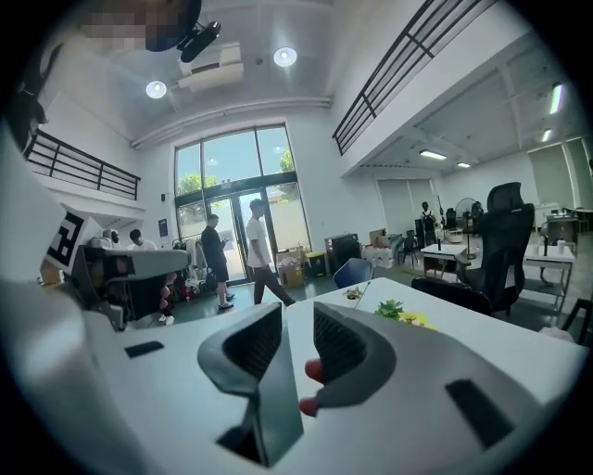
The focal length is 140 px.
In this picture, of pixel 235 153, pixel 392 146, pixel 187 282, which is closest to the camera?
pixel 392 146

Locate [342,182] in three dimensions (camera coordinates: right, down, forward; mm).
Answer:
(1223, -1420, 3478)

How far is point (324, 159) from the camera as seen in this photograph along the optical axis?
3.432 meters

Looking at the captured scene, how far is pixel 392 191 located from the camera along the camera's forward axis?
370.4cm

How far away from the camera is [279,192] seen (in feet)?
11.630

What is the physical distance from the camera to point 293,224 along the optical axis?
3.588 metres

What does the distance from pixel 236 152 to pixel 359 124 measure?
3.176 metres

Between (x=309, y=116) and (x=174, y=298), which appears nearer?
(x=174, y=298)

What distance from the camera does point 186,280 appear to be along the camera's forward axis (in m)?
2.811

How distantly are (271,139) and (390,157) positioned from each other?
10.825 ft

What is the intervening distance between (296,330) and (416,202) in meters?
5.505

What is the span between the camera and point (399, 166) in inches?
142.60

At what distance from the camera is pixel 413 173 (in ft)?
12.508

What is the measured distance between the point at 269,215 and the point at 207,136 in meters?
3.063

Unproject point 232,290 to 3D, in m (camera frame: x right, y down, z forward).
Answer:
(-1.531, 1.315, 3.044)

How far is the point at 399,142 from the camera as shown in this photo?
220.8cm

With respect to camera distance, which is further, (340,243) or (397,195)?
(397,195)

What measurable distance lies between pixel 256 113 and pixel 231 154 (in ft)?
4.444

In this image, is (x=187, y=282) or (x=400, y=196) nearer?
(x=187, y=282)

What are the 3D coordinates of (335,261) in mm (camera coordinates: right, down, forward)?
(776, 498, 2658)

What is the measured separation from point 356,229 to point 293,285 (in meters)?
2.149

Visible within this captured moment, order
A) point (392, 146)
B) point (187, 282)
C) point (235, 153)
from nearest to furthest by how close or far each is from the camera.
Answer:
point (392, 146), point (187, 282), point (235, 153)

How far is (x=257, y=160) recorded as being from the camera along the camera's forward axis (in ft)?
11.299
